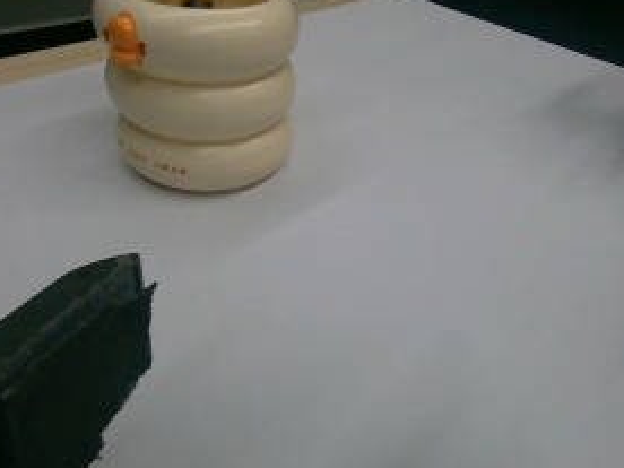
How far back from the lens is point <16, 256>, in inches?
Approximately 9.4 in.
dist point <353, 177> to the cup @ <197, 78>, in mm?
Approximately 117 mm.
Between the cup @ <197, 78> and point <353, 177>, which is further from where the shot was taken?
Point <353, 177>.
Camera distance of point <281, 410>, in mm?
Approximately 190 mm.
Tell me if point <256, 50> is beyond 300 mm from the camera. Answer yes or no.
No.
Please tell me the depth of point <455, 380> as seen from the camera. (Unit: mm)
Approximately 205 mm.
